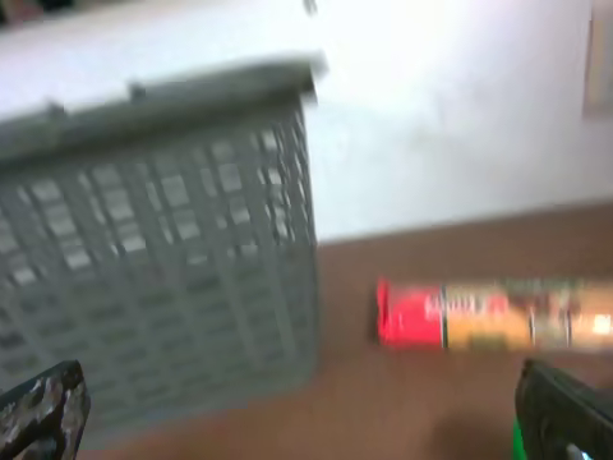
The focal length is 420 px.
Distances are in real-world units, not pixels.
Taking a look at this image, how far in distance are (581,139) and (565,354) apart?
1.157 ft

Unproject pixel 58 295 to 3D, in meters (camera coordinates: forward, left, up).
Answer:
(0.283, 0.171, -0.045)

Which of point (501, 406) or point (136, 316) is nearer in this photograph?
point (136, 316)

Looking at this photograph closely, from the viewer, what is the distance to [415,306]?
415 millimetres

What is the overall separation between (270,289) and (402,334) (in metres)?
0.16

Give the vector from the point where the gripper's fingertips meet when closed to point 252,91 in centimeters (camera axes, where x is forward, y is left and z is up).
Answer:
(15.9, 3.3, 12.0)

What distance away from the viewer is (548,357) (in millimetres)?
367

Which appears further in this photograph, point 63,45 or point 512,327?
point 63,45

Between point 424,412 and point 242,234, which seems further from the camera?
point 424,412

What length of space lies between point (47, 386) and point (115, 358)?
271mm

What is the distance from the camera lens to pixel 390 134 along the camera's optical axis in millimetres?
587

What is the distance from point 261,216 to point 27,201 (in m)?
0.14

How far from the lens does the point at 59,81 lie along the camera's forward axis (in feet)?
1.89

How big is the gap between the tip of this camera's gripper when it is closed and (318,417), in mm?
295

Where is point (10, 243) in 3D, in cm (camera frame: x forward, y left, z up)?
(25.6, 18.5, -0.8)

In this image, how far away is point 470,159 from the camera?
0.60 meters

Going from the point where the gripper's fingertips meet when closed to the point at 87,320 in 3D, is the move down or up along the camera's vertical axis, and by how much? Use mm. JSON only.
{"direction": "down", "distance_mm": 31}

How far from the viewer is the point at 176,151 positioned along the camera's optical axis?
0.832 ft

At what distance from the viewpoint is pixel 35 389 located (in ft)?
0.25

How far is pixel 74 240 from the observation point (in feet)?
0.88

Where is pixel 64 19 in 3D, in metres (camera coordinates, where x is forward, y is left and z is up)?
(0.543, 0.321, 0.279)

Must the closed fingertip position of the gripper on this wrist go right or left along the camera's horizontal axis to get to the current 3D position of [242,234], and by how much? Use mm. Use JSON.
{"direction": "left", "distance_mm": 46}

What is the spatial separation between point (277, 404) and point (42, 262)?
0.23 meters

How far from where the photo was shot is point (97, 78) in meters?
0.57

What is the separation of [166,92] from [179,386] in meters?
0.34

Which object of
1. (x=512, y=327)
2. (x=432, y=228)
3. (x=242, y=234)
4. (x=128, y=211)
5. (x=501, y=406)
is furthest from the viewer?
(x=432, y=228)

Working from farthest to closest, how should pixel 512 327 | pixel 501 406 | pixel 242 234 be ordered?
1. pixel 512 327
2. pixel 501 406
3. pixel 242 234
